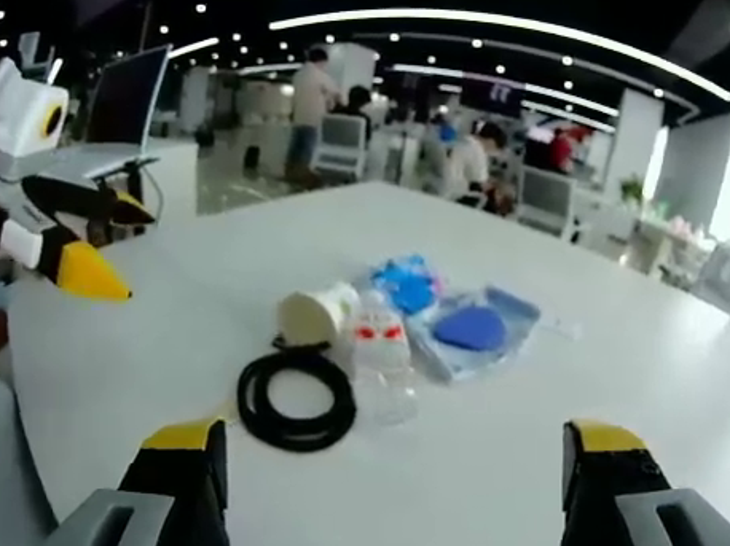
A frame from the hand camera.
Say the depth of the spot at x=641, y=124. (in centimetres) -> It's roughly 356 cm from the lens.
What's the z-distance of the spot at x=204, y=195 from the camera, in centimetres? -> Its depth is about 336 cm.
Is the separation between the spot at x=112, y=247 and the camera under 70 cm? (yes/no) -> yes
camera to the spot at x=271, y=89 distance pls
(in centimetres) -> The depth is 467 cm.
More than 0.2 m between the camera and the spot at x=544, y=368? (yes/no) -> yes
